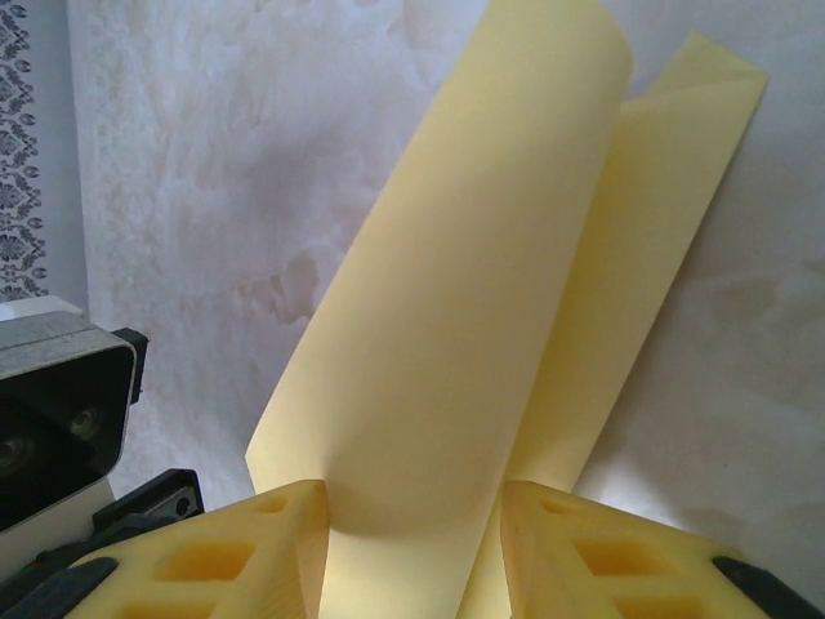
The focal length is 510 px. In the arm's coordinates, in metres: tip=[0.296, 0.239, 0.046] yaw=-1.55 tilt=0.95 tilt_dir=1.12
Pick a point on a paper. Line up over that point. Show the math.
Paper: pixel (400, 402)
Spot straight below the gripper: (416, 506)
Error right in the picture ~ -0.002 m
Error up in the picture ~ 0.019 m
Picture right, in the arm's axes = (cos(yaw), sin(yaw)) = (cos(-1.55), sin(-1.55)) = (0.021, -1.000)
Picture up, in the arm's axes = (-sin(yaw), cos(yaw)) = (1.000, 0.021)
Move = error right * picture right + error up * picture up = -0.002 * (0.021, -1.000) + 0.019 * (1.000, 0.021) = (0.019, 0.002) m
New position = tip + move = (0.296, 0.239) + (0.019, 0.002) = (0.315, 0.241) m
Distance to move = sqrt(0.019**2 + 0.002**2) = 0.019 m
Lined up to begin with (within 0.02 m)? 0.019 < 0.02, so yes
